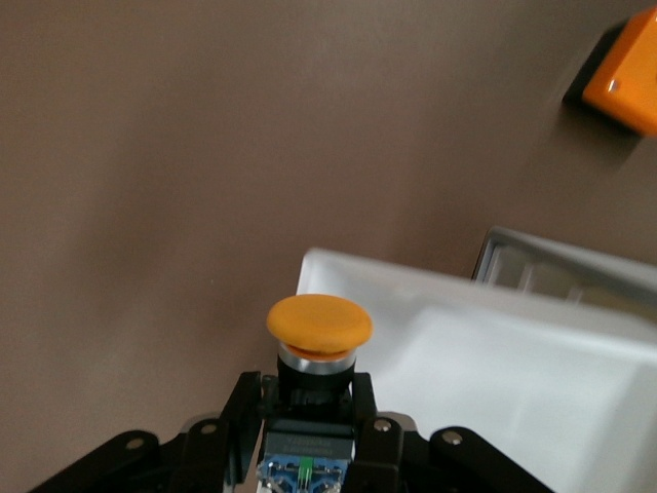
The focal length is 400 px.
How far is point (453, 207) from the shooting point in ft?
1.329

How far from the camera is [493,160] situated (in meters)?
0.393

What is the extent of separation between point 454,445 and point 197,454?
67mm

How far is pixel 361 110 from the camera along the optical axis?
0.384 metres

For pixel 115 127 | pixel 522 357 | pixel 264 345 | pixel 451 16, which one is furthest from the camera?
pixel 264 345

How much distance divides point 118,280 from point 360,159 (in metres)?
0.289

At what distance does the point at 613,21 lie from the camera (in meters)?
0.361

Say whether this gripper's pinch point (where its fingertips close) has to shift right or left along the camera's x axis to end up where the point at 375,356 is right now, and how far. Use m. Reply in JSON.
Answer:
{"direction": "right", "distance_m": 0.035}

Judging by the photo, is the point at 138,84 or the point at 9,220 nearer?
the point at 138,84

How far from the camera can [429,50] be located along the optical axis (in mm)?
370

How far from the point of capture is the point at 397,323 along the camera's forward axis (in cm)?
20.4

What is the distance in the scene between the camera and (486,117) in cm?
38.3

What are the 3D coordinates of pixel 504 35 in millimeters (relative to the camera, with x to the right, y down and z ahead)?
(161, -197, 365)

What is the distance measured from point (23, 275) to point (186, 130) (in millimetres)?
244

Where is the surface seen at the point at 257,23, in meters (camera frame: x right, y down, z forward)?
(-0.069, -0.210, 0.367)

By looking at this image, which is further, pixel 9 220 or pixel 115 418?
pixel 115 418

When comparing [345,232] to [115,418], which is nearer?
[345,232]

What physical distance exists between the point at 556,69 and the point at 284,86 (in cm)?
25.8

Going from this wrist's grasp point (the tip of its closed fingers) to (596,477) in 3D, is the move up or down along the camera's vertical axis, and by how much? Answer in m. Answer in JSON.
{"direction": "down", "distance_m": 0.071}

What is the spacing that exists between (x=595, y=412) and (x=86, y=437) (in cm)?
52.9

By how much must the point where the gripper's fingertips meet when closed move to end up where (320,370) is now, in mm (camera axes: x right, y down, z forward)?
(7, -18, -28)

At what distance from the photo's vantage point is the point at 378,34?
368 millimetres

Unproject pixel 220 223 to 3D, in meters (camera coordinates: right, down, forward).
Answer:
(-0.115, -0.026, 0.413)

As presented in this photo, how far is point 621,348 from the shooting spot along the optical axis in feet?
0.638

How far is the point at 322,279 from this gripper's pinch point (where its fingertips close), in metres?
0.056

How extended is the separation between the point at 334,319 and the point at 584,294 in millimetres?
192

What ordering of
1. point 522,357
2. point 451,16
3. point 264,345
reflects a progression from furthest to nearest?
point 264,345 → point 451,16 → point 522,357
